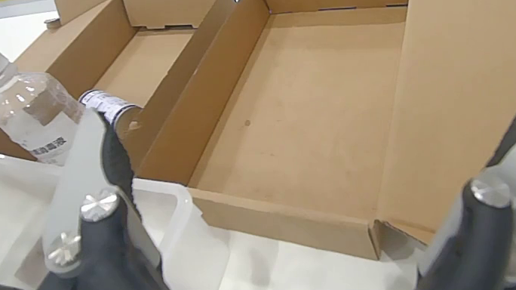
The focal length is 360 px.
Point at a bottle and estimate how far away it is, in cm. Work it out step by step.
Position in the image: (34, 106)
Edges: (3, 129), (52, 78)
Size in the image = √((52 - 3)² + (129 - 78)²) = 71 px
Physical size ≈ 6.0 cm
Depth = focal length · physical size / size in the image = 360 · 6.0 / 71 = 30.4 cm
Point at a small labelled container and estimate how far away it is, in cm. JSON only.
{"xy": [118, 112], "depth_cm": 41.3}
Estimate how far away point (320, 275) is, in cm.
28.2
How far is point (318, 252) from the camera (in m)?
0.294
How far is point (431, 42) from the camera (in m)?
0.327
